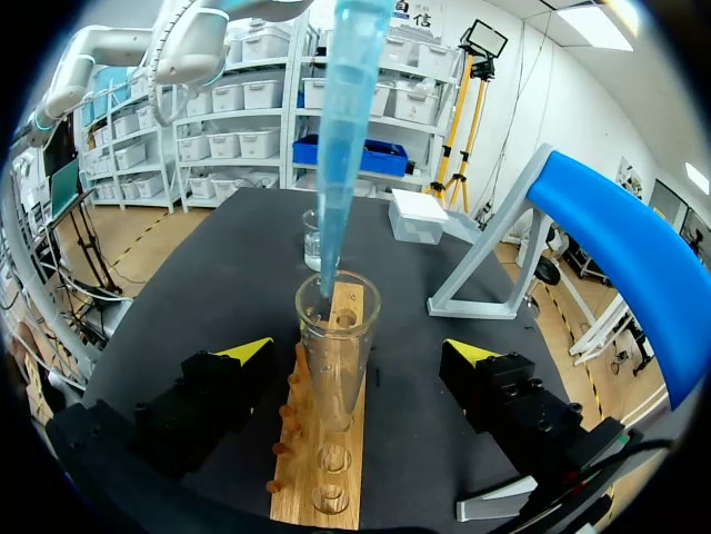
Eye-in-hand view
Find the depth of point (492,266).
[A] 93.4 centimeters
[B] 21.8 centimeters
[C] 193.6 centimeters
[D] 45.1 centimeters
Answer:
[D]
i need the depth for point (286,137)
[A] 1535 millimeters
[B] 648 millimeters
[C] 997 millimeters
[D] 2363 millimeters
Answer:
[A]
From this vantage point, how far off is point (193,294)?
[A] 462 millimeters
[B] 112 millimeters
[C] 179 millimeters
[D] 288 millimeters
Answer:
[D]
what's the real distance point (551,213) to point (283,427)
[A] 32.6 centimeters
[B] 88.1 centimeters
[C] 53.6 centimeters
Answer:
[A]
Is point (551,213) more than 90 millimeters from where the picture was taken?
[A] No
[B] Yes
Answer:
[B]
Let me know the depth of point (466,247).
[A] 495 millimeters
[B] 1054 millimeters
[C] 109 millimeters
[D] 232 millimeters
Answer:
[A]
